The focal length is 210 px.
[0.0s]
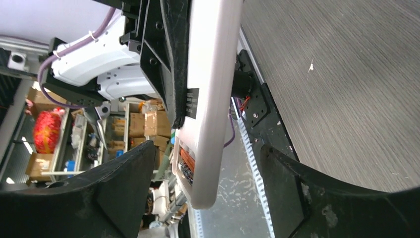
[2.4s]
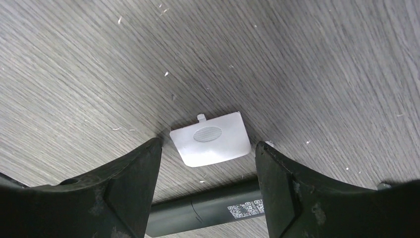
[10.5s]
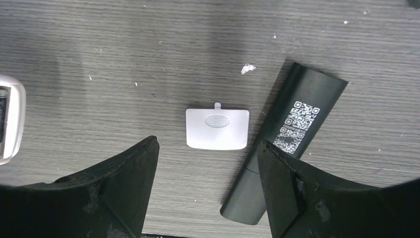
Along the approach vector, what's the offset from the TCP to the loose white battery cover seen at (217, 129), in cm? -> 2.1
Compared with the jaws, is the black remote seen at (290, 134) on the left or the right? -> right
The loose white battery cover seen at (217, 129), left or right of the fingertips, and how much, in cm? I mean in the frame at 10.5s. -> right by 0.8
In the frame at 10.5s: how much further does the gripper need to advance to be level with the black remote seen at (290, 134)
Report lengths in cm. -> 1.0
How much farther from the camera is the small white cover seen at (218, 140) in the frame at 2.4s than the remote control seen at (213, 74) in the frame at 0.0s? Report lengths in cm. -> 4.0
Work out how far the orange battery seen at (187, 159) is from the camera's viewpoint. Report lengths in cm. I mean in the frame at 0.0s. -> 12.9
